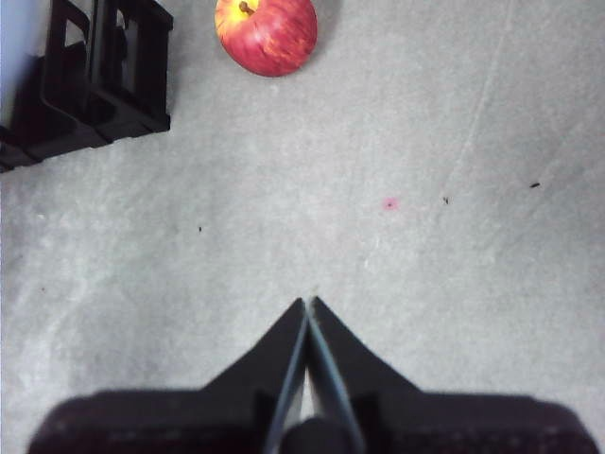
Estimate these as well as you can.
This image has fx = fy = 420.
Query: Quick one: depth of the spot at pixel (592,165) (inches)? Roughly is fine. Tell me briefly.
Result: Around 10 inches.
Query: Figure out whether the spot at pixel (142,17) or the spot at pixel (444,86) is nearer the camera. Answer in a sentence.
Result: The spot at pixel (444,86) is in front.
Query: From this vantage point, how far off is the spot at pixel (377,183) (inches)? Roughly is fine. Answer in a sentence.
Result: The depth is 12 inches.
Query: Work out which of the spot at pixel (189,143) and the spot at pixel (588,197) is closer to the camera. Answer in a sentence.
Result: I'd say the spot at pixel (588,197).
